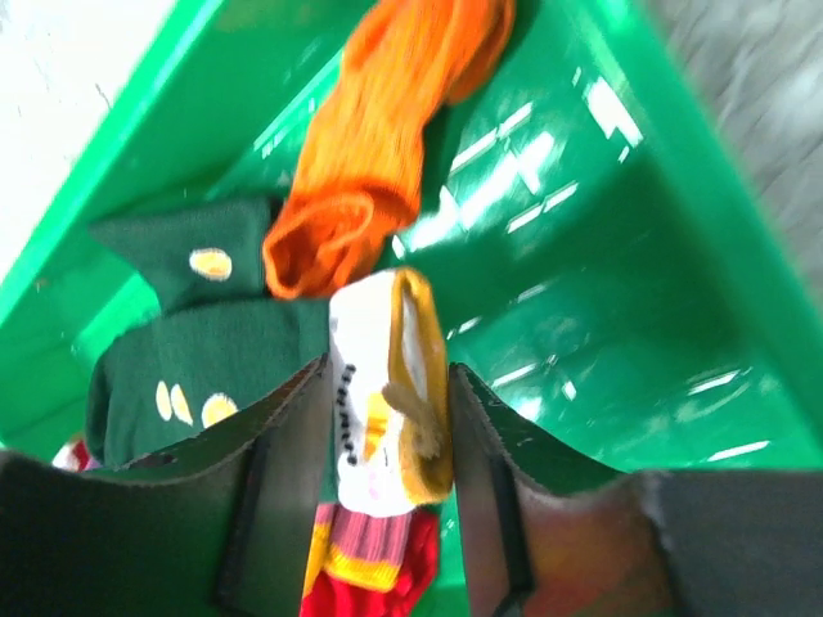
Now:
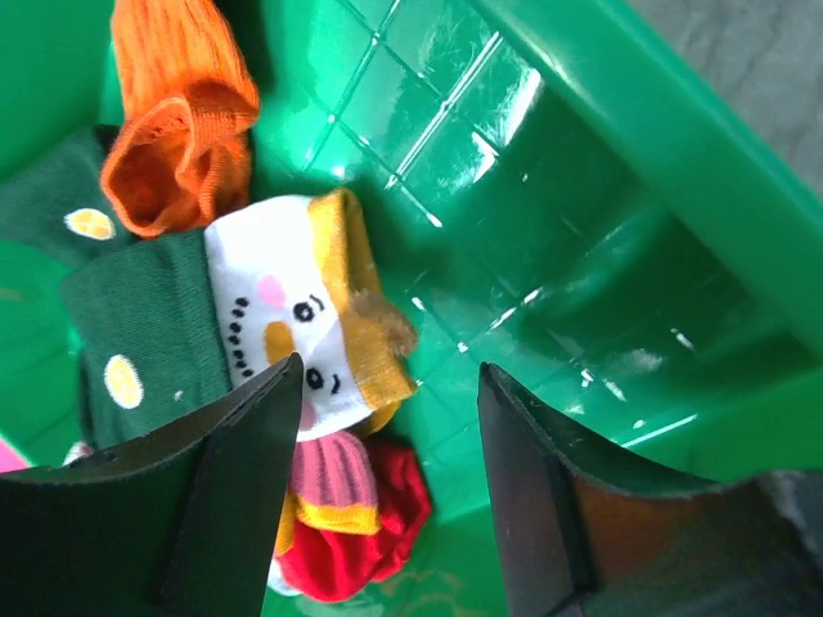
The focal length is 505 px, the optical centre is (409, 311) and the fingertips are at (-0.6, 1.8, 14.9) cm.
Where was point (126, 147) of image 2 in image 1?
[297, 224]
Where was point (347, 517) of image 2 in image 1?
[371, 571]
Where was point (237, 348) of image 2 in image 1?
[342, 411]
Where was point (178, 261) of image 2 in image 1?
[304, 325]
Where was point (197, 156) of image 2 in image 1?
[350, 241]
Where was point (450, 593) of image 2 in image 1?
out of view
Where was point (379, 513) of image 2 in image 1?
[399, 572]
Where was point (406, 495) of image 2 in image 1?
[420, 559]
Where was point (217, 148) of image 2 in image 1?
[364, 237]
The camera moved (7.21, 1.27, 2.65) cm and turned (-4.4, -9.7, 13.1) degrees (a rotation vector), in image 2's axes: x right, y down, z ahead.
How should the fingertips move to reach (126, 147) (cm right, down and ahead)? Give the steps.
Same point in image 1: (297, 224)
Lens distortion: small
With the camera's turn undone = (297, 224) rotated by (4.4, 9.7, -13.1) degrees = (362, 204)
Shift in x = 362 - 126 = 236 px
Pixels from centre = 362 - 409 = -47 px
Depth = (focal length · move right - pixels from centre · move ahead) / shift = (505 · 7.21 - (-47) · 2.65) / 236 = (3641.05 - (-124.55)) / 236 = 3765.6 / 236 = 16.0 cm
Right of the camera ≈ -9.1 cm
Down from the camera ≈ -5.3 cm
Offset = (right, down, depth) - fingertips = (-9.1, -5.3, 16.0) - (-0.6, 1.8, 14.9) = (-8.5, -7.1, 1.1) cm
Between the fingers? no
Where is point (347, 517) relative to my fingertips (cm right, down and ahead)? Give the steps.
Same point in image 1: (371, 571)
Lens distortion: small
With the camera's turn undone = (371, 571) rotated by (4.4, 9.7, -13.1) degrees = (510, 519)
Shift in x = 510 - 347 = 163 px
Pixels from centre = 510 - 409 = 101 px
Depth = (focal length · move right - pixels from centre · move ahead) / shift = (505 · 7.21 - 101 · 2.65) / 163 = (3641.05 - 267.65) / 163 = 3373.4 / 163 = 20.7 cm
Right of the camera = (x - centre x) · depth / focal length = (347 - 409) · 20.7 / 505 = -2.5 cm
Down from the camera = (y - centre y) · depth / focal length = (517 - 311) · 20.7 / 505 = 8.4 cm
Offset = (right, down, depth) - fingertips = (-2.5, 8.4, 20.7) - (-0.6, 1.8, 14.9) = (-1.9, 6.6, 5.8) cm
Between the fingers? no
